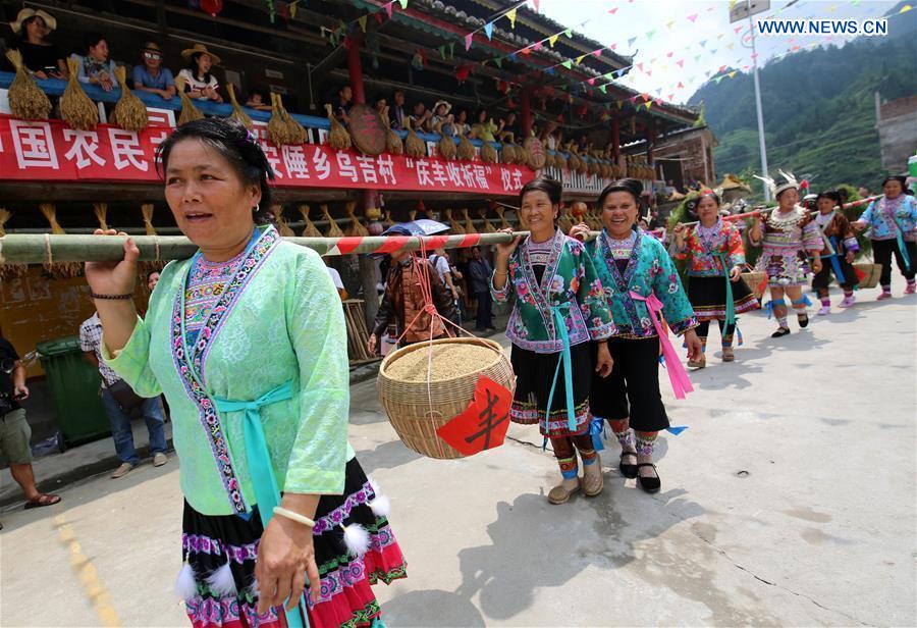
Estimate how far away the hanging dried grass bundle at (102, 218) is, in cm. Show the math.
Opposite edges: (100, 202), (102, 229)
Real size ≈ 28.0 cm
Apparent size = √((102 - 100)² + (229 - 202)²) = 27 px
Focal length ≈ 480 px
Depth = focal length · real size / apparent size = 480 · 28.0 / 27 = 497.8 cm
